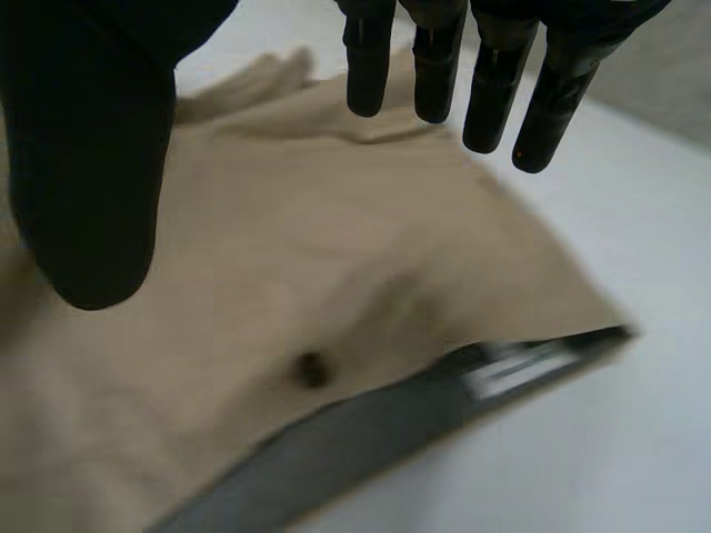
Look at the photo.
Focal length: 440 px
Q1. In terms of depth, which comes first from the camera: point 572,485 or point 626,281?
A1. I'd say point 572,485.

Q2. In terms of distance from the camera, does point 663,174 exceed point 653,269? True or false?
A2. true

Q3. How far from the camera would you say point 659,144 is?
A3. Roughly 0.601 m.

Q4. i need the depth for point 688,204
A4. It's 0.487 m away.

